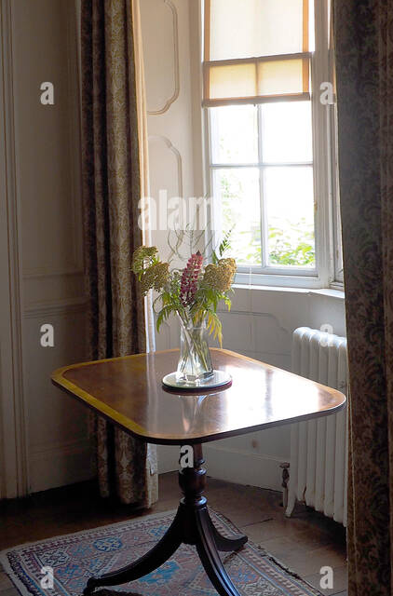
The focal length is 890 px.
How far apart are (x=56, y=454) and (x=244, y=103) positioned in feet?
6.33

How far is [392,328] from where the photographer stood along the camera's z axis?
2.23 m

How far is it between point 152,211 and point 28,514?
1515mm

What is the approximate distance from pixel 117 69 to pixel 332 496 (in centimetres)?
205

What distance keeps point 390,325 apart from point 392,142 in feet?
1.48

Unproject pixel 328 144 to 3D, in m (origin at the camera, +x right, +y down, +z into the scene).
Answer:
(0.58, -0.68, 3.94)

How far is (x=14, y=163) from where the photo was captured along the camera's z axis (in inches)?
162

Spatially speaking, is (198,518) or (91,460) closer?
(198,518)

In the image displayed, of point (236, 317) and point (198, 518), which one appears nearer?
point (198, 518)

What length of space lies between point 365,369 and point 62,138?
239 centimetres

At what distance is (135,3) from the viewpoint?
391cm

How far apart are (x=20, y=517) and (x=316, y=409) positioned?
1788 mm

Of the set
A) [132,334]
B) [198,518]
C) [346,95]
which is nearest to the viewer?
[346,95]

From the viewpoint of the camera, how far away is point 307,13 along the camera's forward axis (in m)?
3.94

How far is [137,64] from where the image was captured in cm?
392

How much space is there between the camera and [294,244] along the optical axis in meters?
4.18

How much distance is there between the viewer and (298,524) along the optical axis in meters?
3.86

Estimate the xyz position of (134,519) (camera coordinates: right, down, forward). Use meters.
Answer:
(-0.27, 0.97, 3.97)

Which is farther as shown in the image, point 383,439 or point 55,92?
point 55,92

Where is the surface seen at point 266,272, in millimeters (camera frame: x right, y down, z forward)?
(337, -125, 4279)

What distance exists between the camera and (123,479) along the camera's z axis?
4061 mm

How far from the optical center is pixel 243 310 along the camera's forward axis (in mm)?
4279

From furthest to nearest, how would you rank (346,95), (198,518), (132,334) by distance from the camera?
(132,334)
(198,518)
(346,95)
